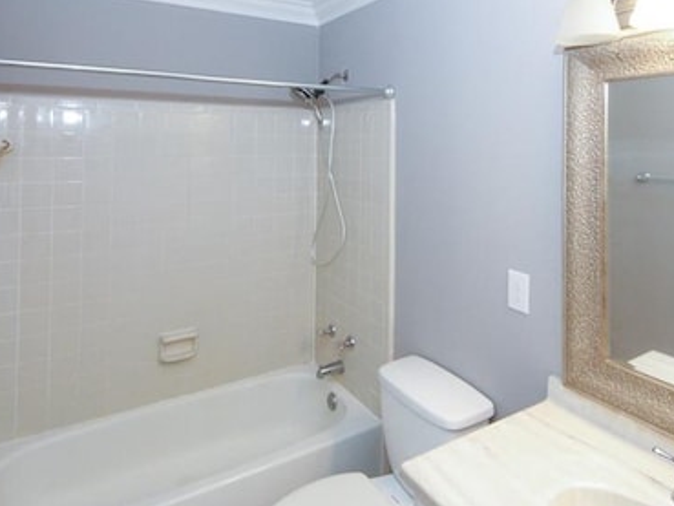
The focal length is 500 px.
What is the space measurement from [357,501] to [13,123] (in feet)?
6.39

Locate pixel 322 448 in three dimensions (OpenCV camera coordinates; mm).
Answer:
(-49, 794, 2018)

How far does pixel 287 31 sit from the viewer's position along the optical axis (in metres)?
2.58

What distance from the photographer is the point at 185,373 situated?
2.54m

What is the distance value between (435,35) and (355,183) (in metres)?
0.75

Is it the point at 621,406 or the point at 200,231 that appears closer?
the point at 621,406

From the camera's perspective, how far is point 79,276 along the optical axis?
2.33 metres

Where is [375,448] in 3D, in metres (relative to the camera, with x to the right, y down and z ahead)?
(0.17, 0.85, 2.12)

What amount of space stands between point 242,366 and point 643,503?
81.7 inches

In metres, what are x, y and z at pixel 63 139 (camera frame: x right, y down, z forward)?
(-1.10, -0.46, 2.27)

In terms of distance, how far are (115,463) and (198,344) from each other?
617mm

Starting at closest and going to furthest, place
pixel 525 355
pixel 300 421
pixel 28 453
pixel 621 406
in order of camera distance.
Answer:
pixel 621 406 < pixel 525 355 < pixel 28 453 < pixel 300 421

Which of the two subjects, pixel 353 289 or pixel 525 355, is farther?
pixel 353 289

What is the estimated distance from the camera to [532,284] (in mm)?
1390

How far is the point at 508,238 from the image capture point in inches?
57.8

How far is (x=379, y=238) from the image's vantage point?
7.01 feet

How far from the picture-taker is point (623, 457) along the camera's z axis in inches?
40.5

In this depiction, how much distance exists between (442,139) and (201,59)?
4.26 ft

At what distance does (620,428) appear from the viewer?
1.10m

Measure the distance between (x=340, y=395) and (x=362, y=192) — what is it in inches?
38.4

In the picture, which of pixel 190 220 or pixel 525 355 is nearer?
pixel 525 355

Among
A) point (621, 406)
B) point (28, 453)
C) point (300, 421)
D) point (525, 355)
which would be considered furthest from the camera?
point (300, 421)

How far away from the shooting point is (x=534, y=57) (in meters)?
1.36
